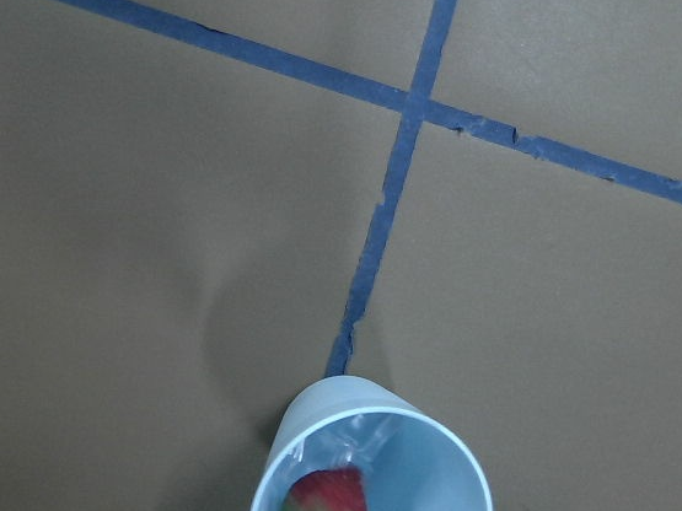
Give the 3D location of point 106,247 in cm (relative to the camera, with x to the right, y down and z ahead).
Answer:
(-10.2, -0.3, 24.7)

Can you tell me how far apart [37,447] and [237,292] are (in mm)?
109

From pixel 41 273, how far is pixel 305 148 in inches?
4.98

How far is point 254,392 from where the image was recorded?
0.840ft

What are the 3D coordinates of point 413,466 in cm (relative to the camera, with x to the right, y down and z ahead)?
(3.1, 8.9, 24.2)

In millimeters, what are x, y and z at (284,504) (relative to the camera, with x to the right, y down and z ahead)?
(-22, 97, 222)

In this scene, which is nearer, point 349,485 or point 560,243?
point 349,485

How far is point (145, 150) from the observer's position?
0.247 m

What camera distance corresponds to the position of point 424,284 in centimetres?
26.3

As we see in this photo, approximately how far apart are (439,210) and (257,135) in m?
0.089

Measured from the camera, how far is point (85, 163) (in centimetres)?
24.5

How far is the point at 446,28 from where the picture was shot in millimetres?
259

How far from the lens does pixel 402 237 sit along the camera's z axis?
0.261m

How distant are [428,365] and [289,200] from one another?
0.099 meters

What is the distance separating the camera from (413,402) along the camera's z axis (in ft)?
0.866

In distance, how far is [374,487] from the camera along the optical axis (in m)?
0.253

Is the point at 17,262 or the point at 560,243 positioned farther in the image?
the point at 560,243

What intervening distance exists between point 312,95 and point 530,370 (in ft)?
0.532

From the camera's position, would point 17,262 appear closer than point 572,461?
Yes

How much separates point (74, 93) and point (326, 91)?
10.8cm

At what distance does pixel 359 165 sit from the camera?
0.257 m
